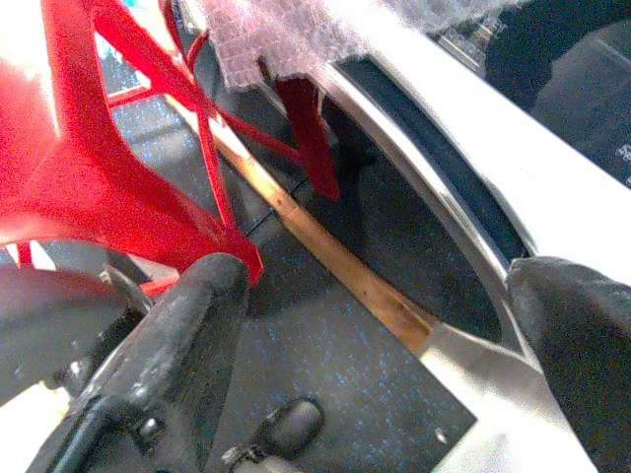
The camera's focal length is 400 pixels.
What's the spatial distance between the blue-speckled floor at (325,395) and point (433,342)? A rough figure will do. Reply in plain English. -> The Euclidean distance from the blue-speckled floor at (325,395) to point (433,342) measures 27 centimetres.
